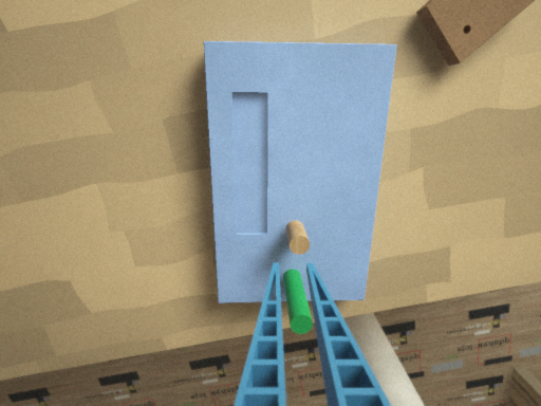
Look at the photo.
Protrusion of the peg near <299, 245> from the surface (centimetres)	3.1 cm
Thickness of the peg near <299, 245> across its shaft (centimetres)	1.5 cm
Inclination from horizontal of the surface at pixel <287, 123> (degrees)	0 degrees
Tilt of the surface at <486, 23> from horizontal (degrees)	0 degrees
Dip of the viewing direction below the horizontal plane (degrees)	71 degrees
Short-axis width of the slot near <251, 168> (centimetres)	2.6 cm
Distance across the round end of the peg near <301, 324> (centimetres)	1.6 cm
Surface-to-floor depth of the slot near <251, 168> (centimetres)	0.3 cm
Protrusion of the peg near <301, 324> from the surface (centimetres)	6.0 cm
